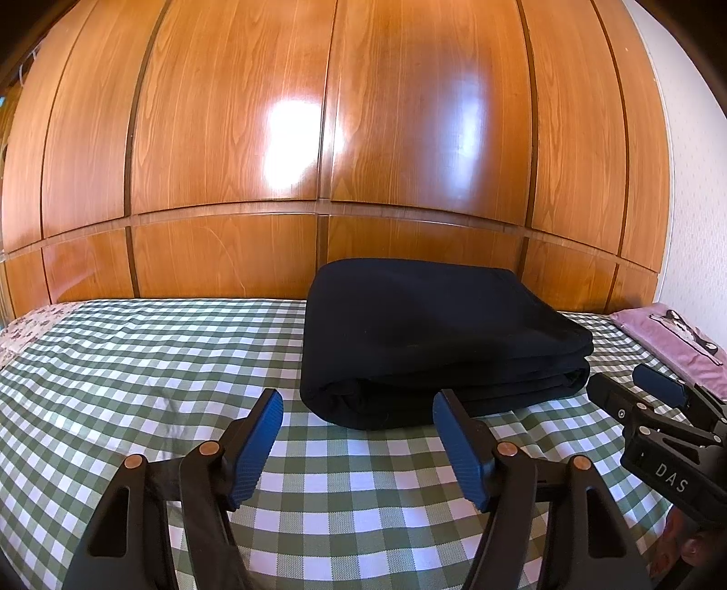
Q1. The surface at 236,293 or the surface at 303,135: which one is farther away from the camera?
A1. The surface at 236,293 is more distant.

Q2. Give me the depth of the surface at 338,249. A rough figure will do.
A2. Its depth is about 438 millimeters.

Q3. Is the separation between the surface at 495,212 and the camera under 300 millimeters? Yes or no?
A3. no

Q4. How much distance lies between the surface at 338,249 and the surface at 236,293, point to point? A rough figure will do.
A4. Around 197 millimeters, point to point.

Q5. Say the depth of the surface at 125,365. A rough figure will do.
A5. Roughly 228 millimeters.

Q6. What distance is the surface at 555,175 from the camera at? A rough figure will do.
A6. About 396 millimeters from the camera.

